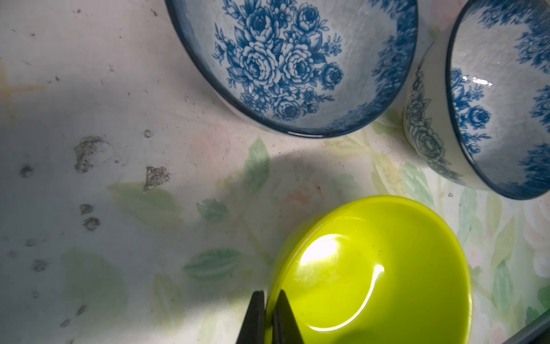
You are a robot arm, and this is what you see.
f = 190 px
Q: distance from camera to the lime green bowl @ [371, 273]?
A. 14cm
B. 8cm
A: A
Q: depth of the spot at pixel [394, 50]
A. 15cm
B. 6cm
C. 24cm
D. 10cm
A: D
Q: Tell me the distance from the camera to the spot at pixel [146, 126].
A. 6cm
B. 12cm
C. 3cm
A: B
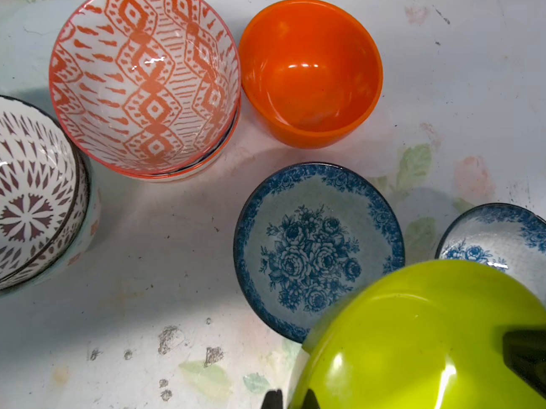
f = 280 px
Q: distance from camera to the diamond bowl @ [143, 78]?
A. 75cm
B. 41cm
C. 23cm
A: C
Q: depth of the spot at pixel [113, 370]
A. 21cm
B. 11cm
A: A
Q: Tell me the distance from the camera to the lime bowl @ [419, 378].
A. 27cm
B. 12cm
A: B
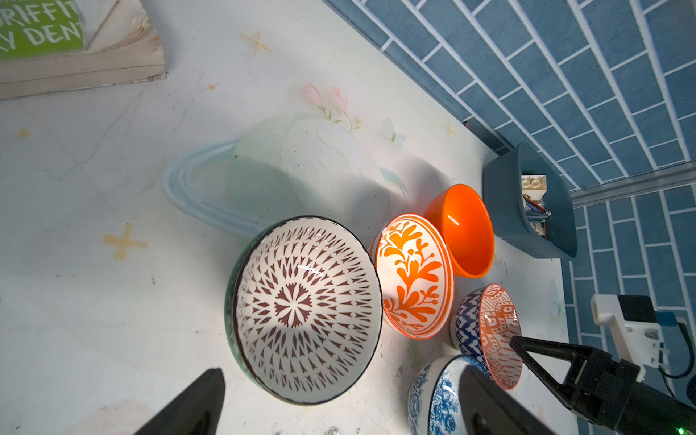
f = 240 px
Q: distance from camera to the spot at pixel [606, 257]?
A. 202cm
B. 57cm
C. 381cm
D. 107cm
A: B
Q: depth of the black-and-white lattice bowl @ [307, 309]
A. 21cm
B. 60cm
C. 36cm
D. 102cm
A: A
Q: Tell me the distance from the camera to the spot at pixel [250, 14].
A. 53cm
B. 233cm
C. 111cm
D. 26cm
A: D
